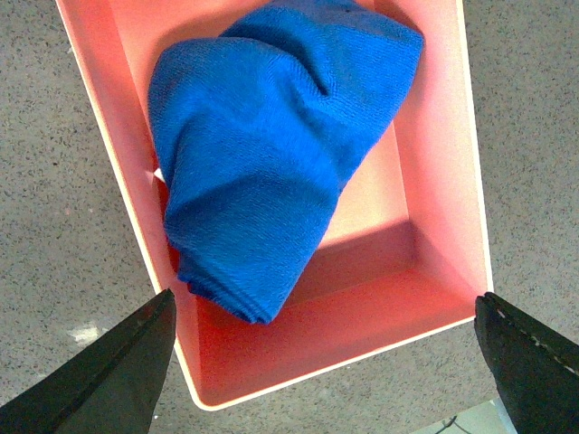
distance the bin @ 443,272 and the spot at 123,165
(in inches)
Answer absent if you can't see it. 10.7 inches
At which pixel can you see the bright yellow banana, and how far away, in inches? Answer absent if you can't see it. absent
